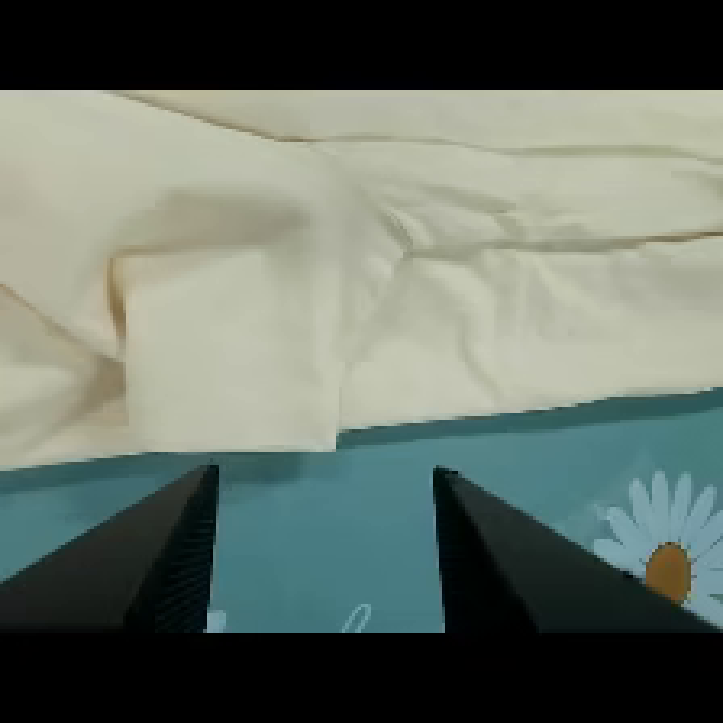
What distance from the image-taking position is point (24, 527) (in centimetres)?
29.4

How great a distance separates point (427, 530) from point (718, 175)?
0.296 meters

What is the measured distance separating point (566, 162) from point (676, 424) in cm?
16.7

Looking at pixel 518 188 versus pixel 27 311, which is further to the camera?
pixel 518 188

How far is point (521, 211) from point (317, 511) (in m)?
0.191

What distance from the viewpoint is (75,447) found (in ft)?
0.998

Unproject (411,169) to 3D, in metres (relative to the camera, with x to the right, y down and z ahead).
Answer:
(0.037, -0.100, 0.379)

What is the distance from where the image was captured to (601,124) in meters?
0.437

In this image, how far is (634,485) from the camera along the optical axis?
1.445ft

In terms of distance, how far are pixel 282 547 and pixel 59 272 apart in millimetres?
149

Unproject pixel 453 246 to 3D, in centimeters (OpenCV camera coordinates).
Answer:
(5.9, -6.4, 38.8)

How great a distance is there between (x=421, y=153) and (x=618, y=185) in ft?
0.439

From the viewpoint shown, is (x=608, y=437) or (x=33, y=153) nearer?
(x=33, y=153)

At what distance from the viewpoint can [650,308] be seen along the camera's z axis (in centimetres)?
45.2

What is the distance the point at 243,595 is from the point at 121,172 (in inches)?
7.26

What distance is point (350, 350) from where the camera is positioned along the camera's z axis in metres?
0.356

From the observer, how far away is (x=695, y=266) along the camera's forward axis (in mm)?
470

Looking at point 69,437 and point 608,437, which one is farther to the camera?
point 608,437

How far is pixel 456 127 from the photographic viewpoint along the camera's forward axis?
0.391 meters

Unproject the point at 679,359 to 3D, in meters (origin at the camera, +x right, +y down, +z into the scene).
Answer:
(0.204, -0.008, 0.461)

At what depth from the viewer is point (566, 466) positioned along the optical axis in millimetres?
419
